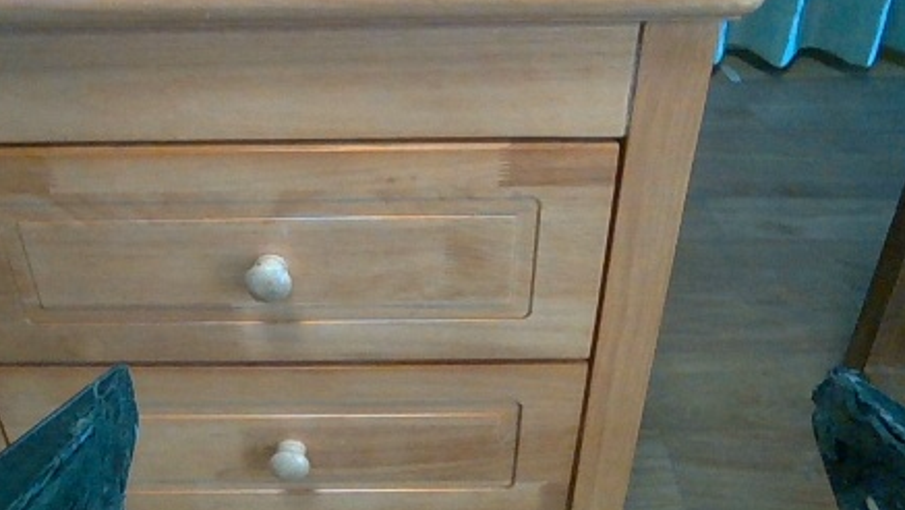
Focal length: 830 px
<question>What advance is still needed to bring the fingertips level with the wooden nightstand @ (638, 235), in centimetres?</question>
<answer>~30.7 centimetres</answer>
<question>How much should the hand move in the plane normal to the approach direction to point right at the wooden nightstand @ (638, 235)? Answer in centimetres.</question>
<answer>12.5 centimetres right / 17.1 centimetres down</answer>
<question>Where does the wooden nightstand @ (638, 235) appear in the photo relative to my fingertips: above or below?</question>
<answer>above</answer>
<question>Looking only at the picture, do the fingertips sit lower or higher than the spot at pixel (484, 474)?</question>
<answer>higher</answer>
